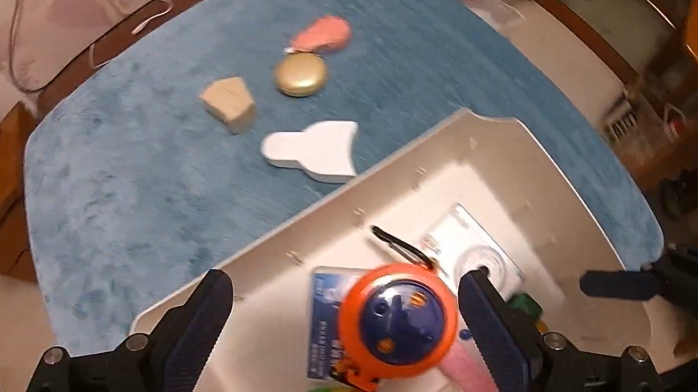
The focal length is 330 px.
Does the width of the gold disc fall short of 2 cm? Write 1 for yes and 0 for no. -> 0
Up or down: where is the beige block at (227,99) in the image relative to the blue box at (330,283)? -> up
Should the gold disc go down or up in the frame in order to reach the blue box at (330,283)? -> down
